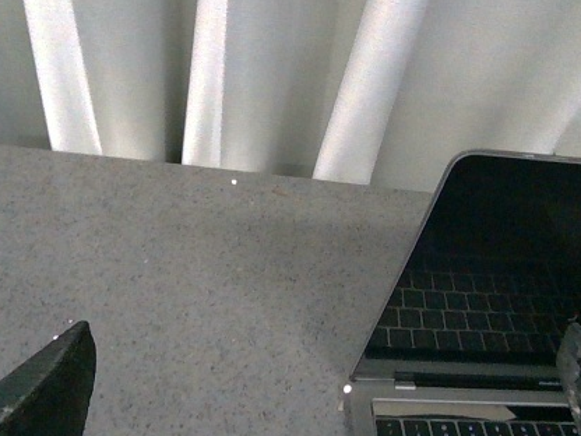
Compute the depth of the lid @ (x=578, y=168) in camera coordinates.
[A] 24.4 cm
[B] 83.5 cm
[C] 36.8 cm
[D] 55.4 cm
A
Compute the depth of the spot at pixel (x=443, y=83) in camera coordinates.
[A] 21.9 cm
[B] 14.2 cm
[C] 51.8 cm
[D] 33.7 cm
C
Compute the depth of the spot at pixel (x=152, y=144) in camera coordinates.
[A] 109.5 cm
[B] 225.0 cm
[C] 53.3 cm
C
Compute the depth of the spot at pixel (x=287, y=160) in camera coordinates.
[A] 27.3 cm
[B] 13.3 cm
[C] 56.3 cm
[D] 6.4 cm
C
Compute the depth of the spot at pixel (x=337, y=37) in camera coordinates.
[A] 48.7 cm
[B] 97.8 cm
A
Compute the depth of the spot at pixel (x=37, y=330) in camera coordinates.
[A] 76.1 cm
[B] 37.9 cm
B
